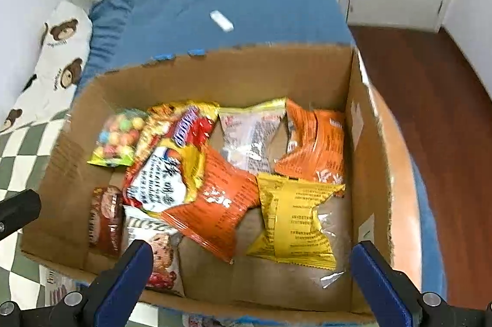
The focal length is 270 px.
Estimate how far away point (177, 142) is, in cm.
29.6
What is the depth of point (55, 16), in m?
0.942
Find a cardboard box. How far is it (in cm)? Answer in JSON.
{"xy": [317, 75], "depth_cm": 27.7}
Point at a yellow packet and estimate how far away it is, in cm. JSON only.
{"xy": [292, 237], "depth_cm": 21.6}
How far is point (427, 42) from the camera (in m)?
1.528
